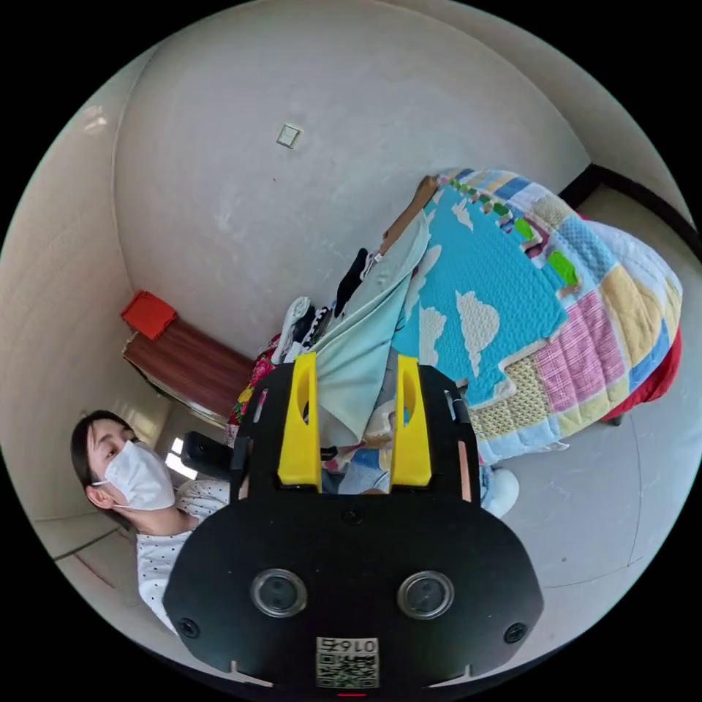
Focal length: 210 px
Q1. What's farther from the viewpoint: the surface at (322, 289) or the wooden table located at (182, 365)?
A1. the wooden table located at (182, 365)

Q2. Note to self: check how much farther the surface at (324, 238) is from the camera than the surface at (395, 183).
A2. 35 centimeters

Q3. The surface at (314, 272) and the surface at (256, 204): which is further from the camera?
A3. the surface at (314, 272)

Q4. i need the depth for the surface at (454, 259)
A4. 38 centimeters

